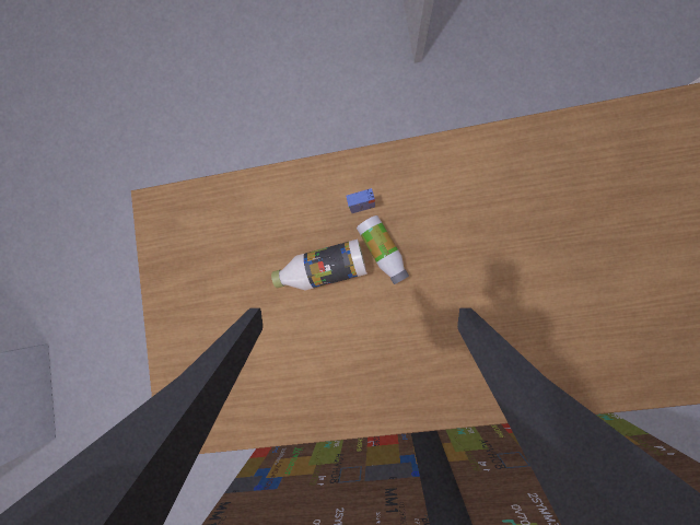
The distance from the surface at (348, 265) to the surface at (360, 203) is 0.10 m.
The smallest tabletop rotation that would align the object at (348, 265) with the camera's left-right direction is 15 degrees.
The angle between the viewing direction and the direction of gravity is 6 degrees.
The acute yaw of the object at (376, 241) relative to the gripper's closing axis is 60 degrees.
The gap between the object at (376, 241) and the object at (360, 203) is 0.02 m.
